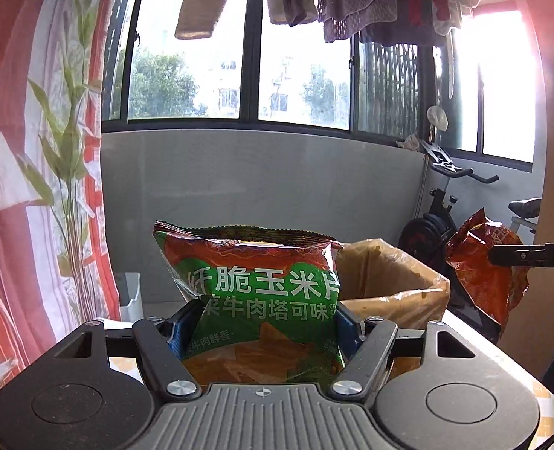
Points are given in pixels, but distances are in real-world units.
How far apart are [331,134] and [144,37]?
4.347 ft

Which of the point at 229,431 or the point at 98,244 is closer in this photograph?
the point at 229,431

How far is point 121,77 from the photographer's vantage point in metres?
1.274

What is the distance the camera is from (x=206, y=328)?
0.116 meters

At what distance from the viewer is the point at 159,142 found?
133.4cm

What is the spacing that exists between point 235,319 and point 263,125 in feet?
5.309

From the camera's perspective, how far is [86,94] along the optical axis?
534mm

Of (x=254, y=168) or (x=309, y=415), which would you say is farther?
(x=254, y=168)

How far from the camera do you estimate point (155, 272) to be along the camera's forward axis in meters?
1.489

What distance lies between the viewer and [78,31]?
16.20 inches

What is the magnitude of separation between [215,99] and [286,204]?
75.1 cm

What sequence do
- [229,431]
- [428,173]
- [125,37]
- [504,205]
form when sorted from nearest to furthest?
[229,431]
[125,37]
[504,205]
[428,173]

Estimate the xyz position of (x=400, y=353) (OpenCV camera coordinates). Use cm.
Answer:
(4.7, 4.7, 9.0)

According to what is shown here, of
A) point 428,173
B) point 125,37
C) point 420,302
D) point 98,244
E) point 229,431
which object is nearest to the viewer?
point 229,431

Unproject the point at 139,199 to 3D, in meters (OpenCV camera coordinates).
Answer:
(-0.719, -0.140, 1.363)

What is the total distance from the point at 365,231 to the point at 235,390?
6.388 feet

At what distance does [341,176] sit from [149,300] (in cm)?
140.8

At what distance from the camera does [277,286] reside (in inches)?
4.95

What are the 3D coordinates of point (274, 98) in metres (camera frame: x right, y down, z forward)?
(-0.008, -0.778, 1.621)

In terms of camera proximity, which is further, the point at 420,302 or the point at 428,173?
the point at 428,173

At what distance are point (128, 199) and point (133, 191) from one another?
0.052m

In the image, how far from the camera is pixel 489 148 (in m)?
1.538

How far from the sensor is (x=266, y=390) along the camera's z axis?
0.059m
